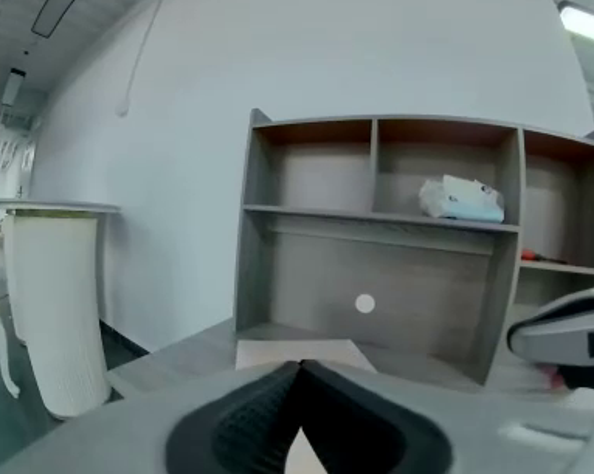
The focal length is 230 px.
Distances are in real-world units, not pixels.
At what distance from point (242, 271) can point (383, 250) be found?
365mm

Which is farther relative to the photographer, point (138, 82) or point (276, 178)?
point (138, 82)

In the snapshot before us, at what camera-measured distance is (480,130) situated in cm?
40.4

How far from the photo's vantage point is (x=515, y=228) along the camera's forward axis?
0.350 meters

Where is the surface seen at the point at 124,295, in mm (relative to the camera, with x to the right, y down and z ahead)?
(-894, 295, 1045)

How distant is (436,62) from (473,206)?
454 mm

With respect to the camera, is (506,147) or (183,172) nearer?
(506,147)

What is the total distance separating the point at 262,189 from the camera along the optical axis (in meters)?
0.640

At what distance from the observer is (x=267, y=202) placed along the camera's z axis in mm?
663

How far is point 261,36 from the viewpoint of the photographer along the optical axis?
0.736 metres

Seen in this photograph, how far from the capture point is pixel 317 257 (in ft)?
2.091

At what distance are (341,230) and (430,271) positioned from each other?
0.248 metres

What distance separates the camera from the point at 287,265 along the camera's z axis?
67.1 cm

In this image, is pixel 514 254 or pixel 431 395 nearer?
pixel 431 395

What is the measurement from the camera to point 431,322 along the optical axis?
0.520m

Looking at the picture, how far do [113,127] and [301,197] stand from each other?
1.315 meters

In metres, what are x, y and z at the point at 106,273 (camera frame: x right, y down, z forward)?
(-1.091, 0.201, 1.126)
